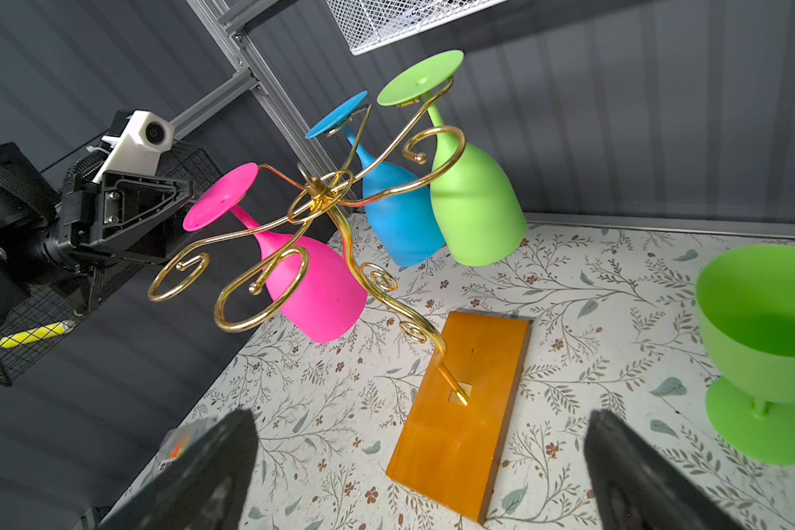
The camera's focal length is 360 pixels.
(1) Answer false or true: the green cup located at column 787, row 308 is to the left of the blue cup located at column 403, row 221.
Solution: false
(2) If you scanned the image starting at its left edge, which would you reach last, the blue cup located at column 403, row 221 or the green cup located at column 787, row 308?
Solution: the green cup
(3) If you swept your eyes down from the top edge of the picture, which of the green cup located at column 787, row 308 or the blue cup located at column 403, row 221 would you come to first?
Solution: the blue cup
